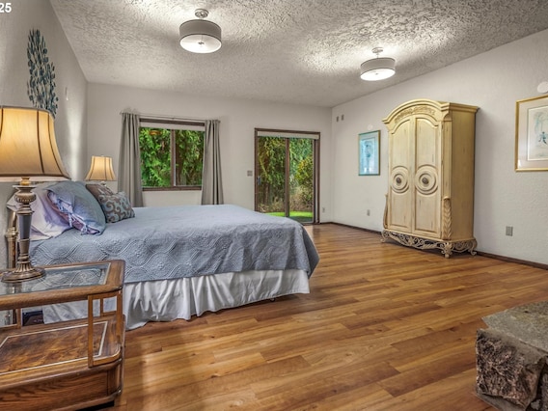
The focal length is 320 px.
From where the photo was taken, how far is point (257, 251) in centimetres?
240

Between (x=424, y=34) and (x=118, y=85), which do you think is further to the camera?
(x=118, y=85)

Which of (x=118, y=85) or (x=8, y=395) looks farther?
(x=118, y=85)

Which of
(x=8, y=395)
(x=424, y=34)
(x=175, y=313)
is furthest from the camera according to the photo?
(x=424, y=34)

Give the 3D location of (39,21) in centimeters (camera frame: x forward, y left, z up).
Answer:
(246, 178, 140)

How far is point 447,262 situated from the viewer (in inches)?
146

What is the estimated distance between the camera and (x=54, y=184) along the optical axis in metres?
2.14

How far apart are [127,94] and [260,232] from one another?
4.21 m

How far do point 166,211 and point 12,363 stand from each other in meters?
2.18

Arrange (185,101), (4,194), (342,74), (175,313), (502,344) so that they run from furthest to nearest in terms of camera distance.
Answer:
1. (185,101)
2. (342,74)
3. (175,313)
4. (4,194)
5. (502,344)

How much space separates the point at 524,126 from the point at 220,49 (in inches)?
141

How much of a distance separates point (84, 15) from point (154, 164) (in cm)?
284

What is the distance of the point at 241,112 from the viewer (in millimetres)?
6113

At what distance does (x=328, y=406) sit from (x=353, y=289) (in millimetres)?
1510

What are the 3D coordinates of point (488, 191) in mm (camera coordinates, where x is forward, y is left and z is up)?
(4007, -2678, 174)

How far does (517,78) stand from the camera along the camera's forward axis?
12.0 ft

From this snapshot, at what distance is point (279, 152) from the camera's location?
6707 millimetres

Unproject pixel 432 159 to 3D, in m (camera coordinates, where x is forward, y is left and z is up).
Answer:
(4.14, -2.05, 0.59)

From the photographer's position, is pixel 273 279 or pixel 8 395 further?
pixel 273 279

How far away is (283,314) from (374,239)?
3241mm

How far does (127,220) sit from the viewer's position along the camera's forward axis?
106 inches

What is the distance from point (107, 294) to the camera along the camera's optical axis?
3.96 ft

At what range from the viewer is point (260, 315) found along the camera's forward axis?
7.56 ft
